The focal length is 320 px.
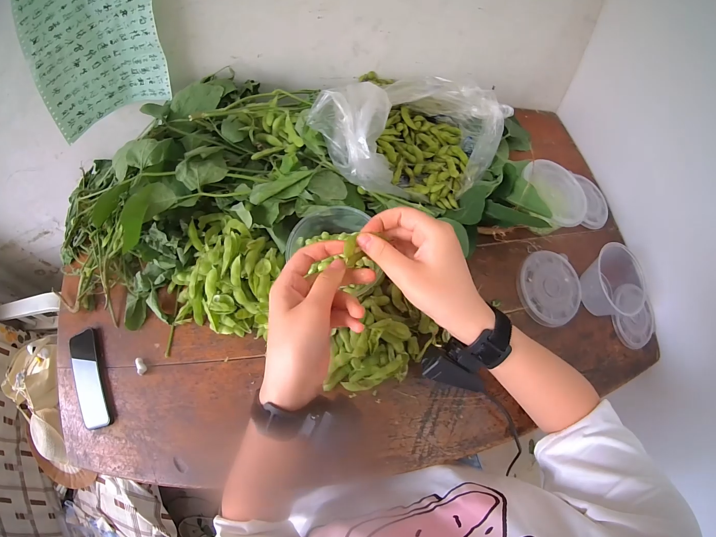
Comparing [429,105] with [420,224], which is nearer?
[420,224]

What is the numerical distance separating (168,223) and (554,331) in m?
0.59

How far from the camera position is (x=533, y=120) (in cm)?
56.3

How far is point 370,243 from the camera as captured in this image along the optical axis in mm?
285

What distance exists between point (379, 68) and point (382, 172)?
249 mm

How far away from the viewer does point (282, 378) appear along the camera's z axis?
0.793 ft

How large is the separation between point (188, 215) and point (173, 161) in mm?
96

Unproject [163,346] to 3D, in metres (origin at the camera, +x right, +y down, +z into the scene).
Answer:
(-0.279, 0.109, 0.378)

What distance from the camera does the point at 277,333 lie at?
25.4 centimetres

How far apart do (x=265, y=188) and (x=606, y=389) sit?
58.0 centimetres

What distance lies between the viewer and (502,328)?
0.854 ft

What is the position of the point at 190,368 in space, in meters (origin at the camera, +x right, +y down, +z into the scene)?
(-0.233, 0.136, 0.377)

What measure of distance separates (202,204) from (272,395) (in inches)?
13.13

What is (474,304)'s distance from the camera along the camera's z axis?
0.858 ft

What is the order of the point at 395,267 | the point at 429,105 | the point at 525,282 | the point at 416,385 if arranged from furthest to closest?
1. the point at 429,105
2. the point at 525,282
3. the point at 416,385
4. the point at 395,267

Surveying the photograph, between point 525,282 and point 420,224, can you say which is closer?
point 420,224

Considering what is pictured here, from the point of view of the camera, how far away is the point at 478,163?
429mm

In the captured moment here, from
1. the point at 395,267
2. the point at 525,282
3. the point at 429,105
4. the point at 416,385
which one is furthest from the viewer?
the point at 429,105

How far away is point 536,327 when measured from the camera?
40.5 cm

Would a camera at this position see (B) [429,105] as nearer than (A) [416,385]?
No

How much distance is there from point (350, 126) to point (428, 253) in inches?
7.09

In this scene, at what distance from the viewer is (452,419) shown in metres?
0.35

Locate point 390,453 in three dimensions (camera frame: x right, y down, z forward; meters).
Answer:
(0.037, 0.224, 0.335)
